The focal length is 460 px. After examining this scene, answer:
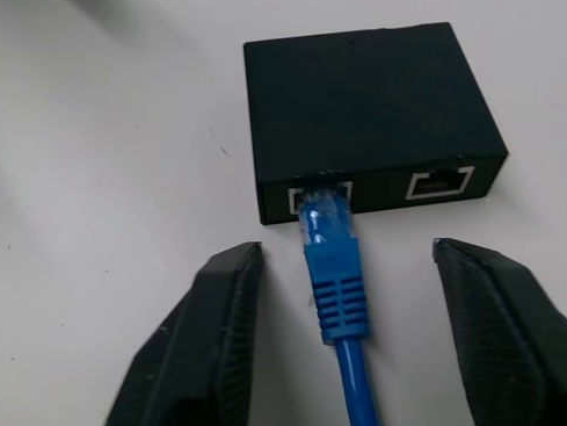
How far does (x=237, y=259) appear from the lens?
83 millimetres

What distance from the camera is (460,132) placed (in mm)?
97

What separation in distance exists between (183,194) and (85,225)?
0.024 metres

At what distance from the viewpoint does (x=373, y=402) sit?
0.290 ft

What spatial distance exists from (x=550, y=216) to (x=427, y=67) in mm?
46

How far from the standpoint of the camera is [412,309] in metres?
0.098

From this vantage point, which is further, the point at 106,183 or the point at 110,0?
the point at 110,0

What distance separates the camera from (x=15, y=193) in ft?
0.381

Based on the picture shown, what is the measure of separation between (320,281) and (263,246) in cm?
2.0

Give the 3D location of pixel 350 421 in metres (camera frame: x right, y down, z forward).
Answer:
(0.013, 0.039, 0.084)

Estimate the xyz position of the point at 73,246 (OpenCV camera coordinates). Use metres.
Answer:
(-0.049, 0.008, 0.108)

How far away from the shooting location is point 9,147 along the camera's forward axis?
0.404ft

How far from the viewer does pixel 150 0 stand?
0.491 feet

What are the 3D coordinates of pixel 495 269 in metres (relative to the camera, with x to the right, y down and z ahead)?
(0.035, 0.009, 0.074)

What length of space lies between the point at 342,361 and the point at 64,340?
5.8cm

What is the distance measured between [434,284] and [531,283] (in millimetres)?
31

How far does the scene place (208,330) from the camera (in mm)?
66

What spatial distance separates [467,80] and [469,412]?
7.2 cm

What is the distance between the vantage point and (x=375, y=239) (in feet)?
0.348

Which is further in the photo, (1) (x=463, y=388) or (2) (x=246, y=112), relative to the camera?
(2) (x=246, y=112)

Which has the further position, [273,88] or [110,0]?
[110,0]
